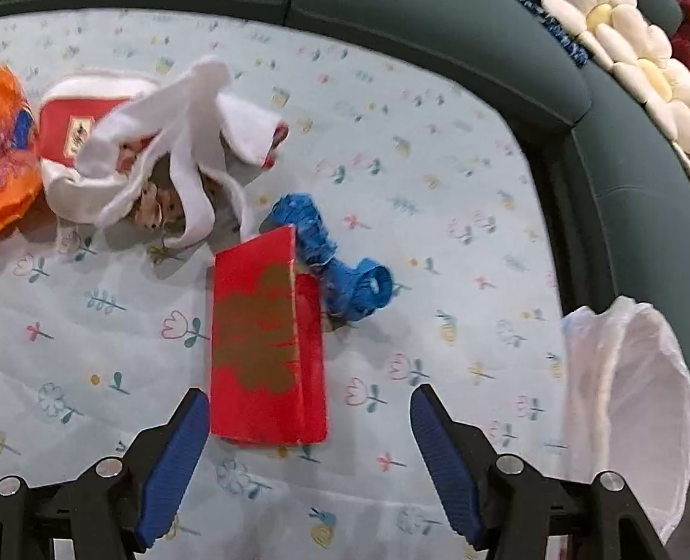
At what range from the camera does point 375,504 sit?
169 mm

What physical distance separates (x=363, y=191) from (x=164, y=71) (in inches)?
7.05

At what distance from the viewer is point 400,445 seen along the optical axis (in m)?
0.186

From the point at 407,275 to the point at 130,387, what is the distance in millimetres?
166

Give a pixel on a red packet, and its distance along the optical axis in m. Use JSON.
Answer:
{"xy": [267, 342], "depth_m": 0.152}

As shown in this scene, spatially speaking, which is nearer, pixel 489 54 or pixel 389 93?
pixel 389 93

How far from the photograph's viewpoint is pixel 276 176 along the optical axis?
8.83 inches

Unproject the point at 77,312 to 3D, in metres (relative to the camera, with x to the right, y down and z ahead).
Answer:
(-0.134, 0.016, 0.155)

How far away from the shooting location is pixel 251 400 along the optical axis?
0.148 m

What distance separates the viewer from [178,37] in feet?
0.824

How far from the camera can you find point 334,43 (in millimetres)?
305

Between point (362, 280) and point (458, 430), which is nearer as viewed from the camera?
point (458, 430)

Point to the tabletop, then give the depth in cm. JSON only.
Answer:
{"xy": [1, 360], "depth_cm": 12.9}

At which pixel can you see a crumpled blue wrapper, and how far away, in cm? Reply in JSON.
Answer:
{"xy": [337, 269], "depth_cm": 18.7}

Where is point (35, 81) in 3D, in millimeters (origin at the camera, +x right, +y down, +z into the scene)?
(-241, -165, 192)

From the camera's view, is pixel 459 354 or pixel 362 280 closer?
pixel 362 280

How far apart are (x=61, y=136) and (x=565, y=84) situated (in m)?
0.919

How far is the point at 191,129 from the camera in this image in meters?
0.160

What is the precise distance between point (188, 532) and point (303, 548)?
2.20 inches

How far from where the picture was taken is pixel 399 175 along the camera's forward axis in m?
0.258
